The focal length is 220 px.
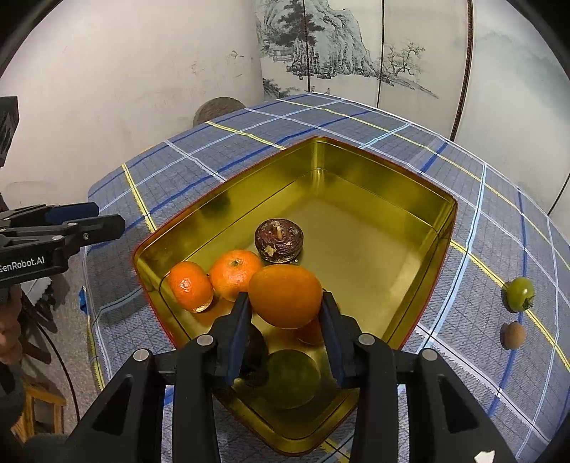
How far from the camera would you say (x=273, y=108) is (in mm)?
469

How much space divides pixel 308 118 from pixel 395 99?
0.717 metres

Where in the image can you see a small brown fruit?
[513,336]

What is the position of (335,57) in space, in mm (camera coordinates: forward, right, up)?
(866, 291, 1023)

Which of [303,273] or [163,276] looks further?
[163,276]

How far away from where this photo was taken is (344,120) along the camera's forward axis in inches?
15.48

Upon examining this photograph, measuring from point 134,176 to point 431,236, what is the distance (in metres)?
0.459

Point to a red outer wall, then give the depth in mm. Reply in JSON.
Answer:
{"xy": [420, 185], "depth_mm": 179}

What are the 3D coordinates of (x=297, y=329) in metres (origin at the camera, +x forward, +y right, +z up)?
(0.137, 0.009, -0.058)

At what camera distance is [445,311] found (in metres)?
0.141

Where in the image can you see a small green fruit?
(520,293)

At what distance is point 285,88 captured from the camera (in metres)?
1.293

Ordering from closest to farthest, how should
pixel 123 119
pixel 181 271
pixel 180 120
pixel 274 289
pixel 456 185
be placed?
pixel 274 289 < pixel 181 271 < pixel 456 185 < pixel 123 119 < pixel 180 120

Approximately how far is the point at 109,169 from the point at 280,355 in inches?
68.01

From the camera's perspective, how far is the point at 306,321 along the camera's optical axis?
10.4cm

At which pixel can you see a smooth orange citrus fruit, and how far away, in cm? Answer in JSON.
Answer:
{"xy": [285, 296], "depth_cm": 9.9}

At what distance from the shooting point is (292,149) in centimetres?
21.8

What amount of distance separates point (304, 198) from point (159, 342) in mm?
200

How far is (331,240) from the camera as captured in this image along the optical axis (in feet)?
0.647

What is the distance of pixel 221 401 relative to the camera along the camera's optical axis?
0.082m

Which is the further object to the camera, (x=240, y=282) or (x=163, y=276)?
(x=163, y=276)
